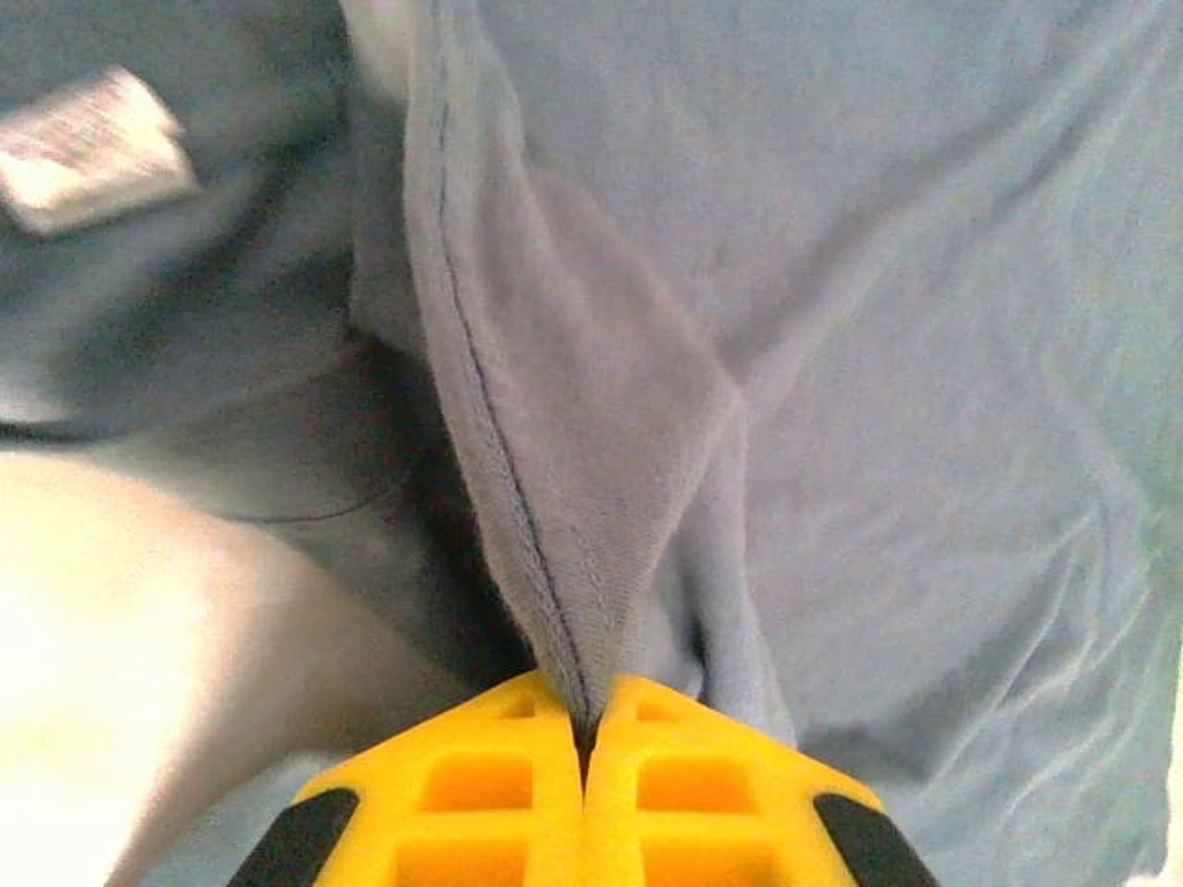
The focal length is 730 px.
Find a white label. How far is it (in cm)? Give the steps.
Location: (93, 152)
Opposite edges: (66, 87), (107, 216)
Span in the image = √((107 - 66)² + (216 - 87)²) = 135 px
Actual span ≈ 2.3 cm
Depth = focal length · actual span / span in the image = 730 · 2.3 / 135 = 12.4 cm
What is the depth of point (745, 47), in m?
0.21
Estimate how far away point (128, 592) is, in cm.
13.5
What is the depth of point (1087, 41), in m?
0.33
